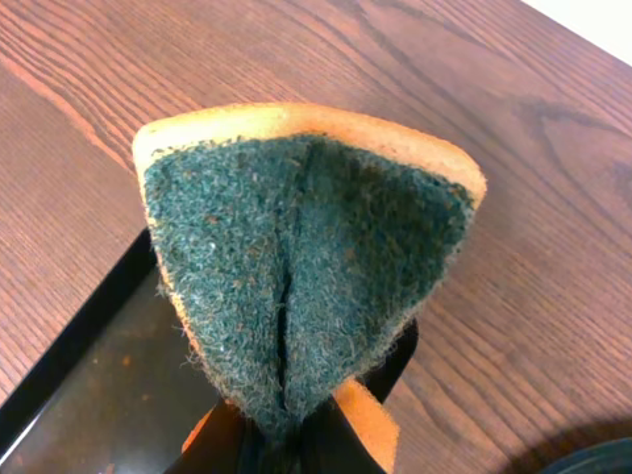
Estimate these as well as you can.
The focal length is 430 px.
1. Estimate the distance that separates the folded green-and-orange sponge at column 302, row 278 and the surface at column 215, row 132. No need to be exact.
27 millimetres.
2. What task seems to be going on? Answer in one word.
Cleaning
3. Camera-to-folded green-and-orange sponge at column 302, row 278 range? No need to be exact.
69 millimetres.
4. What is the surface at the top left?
A brown wood-grain tabletop
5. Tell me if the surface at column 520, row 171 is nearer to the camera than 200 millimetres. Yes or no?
No.
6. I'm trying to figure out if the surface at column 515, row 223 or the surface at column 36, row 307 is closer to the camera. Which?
The surface at column 36, row 307.
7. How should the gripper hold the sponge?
Squeeze it firmly between the fingers
